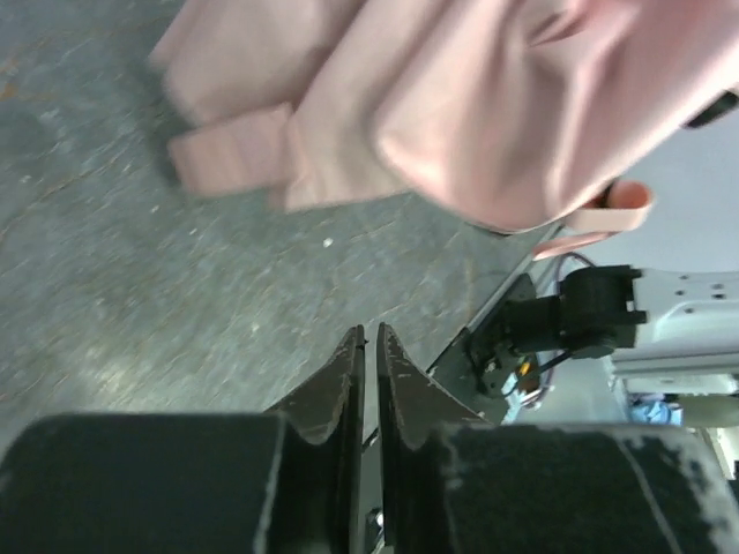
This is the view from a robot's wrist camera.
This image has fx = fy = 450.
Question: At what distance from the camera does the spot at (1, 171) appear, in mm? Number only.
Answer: 220

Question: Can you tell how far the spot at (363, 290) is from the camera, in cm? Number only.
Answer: 38.9

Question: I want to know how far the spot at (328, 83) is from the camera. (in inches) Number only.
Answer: 6.5

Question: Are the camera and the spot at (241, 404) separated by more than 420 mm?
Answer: Nope.

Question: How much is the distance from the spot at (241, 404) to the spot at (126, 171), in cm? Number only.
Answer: 15.8

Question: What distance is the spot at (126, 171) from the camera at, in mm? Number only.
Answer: 263

